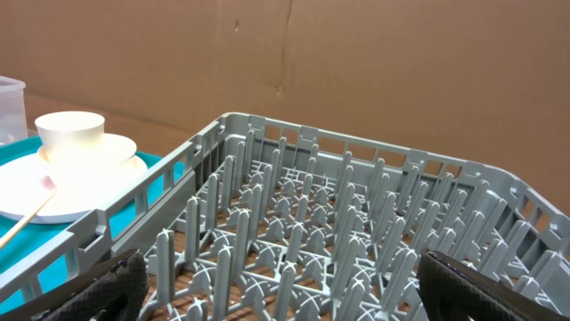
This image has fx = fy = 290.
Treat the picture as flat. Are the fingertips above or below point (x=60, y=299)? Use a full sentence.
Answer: In the picture, the fingertips are above point (x=60, y=299).
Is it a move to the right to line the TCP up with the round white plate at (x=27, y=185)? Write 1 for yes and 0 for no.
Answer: 0
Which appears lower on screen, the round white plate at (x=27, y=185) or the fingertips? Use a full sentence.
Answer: In the photo, the fingertips appear lower than the round white plate at (x=27, y=185).
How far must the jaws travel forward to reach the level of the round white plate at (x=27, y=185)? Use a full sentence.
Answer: Depth-wise, along the approach, the round white plate at (x=27, y=185) lies in front of the fingers by 9.2 inches.
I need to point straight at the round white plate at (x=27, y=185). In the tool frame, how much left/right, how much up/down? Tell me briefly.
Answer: The gripper should go 12.5 inches left and 4.2 inches down.
